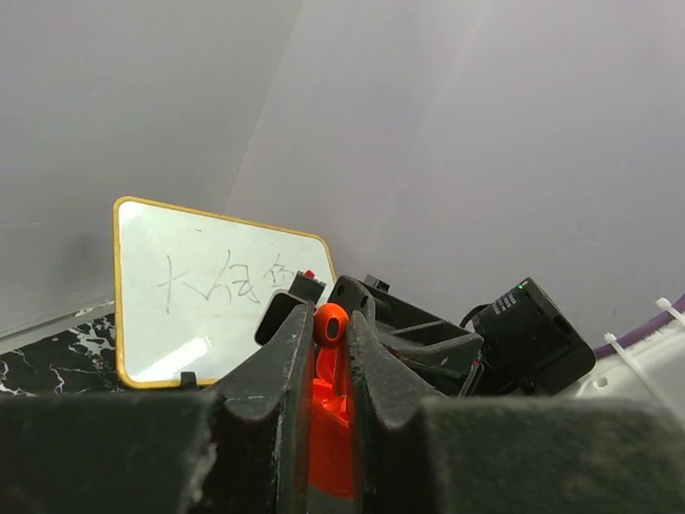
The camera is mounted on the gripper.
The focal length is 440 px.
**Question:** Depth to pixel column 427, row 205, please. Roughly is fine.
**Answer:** 25 inches

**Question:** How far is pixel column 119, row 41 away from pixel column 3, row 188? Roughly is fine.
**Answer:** 7 inches

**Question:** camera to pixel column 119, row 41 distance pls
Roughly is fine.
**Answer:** 17 inches

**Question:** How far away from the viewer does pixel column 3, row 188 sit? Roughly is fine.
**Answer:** 15 inches

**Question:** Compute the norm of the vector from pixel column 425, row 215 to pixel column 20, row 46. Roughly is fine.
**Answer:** 19 inches

